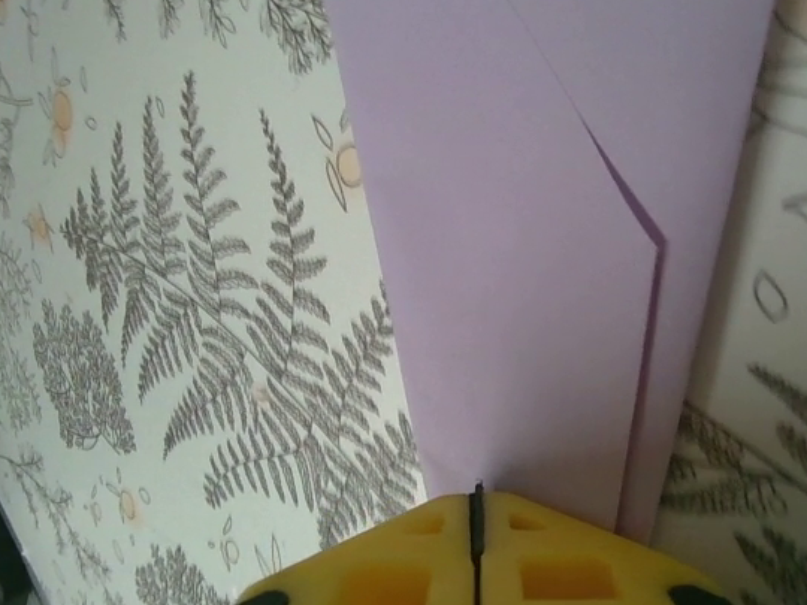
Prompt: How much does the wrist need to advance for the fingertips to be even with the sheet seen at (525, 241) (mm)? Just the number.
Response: 9

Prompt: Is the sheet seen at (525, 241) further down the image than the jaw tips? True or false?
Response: False.

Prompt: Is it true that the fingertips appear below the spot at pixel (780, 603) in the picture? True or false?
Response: False.

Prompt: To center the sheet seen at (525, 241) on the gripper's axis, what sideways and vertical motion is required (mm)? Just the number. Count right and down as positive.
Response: (7, -44)

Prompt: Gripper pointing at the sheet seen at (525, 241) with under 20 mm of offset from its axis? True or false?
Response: False.

